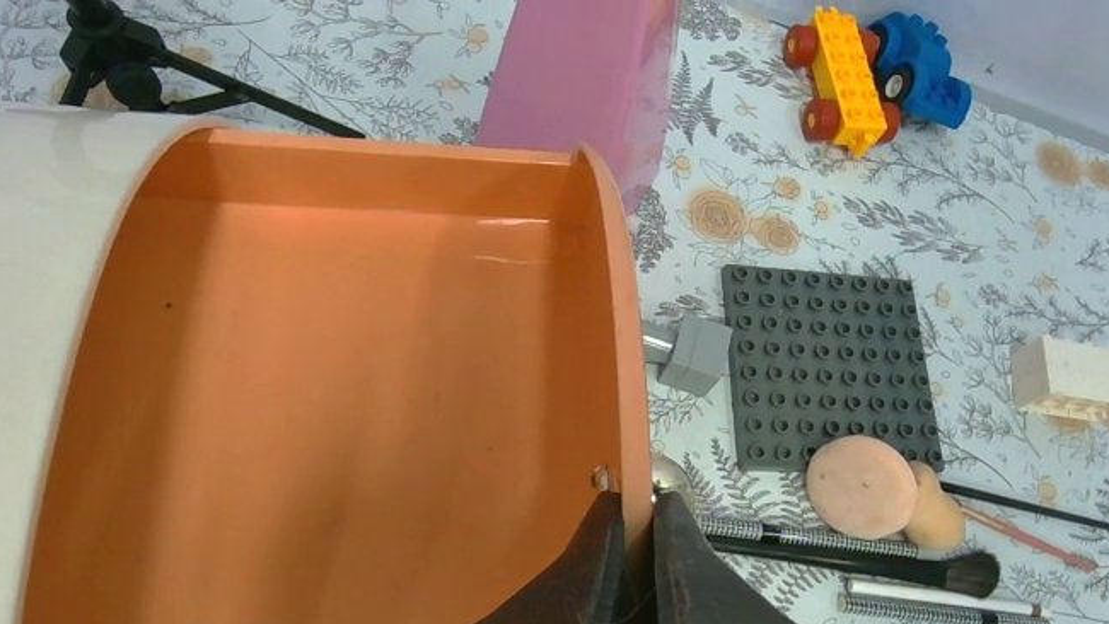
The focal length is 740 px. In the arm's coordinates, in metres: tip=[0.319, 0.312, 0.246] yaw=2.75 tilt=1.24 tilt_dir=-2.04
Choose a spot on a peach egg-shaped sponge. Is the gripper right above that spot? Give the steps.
Peach egg-shaped sponge: at (860, 473)
Where the gripper would land: (639, 508)
Gap right in the picture ≈ 0.163 m
Gap up in the picture ≈ 0.075 m
Picture right, in the arm's axes = (cos(yaw), sin(yaw)) = (cos(2.75), sin(2.75)) = (-0.924, 0.382)
Picture up, in the arm's axes = (-sin(yaw), cos(yaw)) = (-0.382, -0.924)
Move = gap right × picture right + gap up × picture up = 0.163 × (-0.924, 0.382) + 0.075 × (-0.382, -0.924) = (-0.179, -0.007) m
Target = tip + move = (0.319, 0.312) + (-0.179, -0.007) = (0.140, 0.305) m
Length of the move = √((-0.179)² + (-0.007)²) = 0.179 m
Lined up (within 0.02 m)? 0.179 ≥ 0.02, so no
